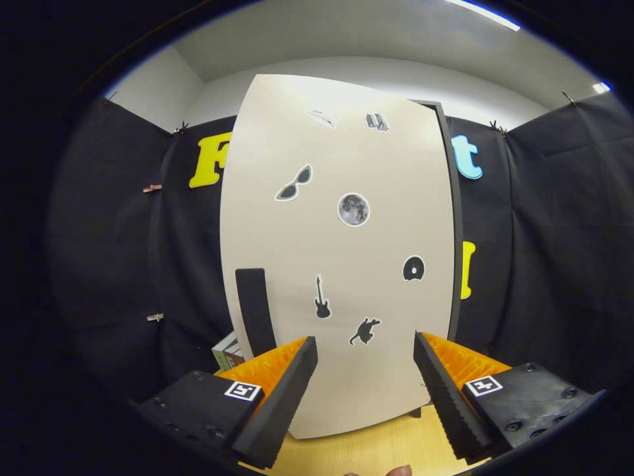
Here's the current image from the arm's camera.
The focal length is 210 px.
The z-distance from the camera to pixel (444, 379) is 62 millimetres.
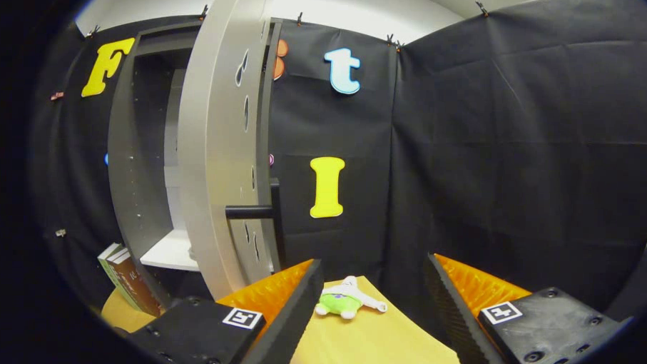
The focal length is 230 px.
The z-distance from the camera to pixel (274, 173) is 975 millimetres.
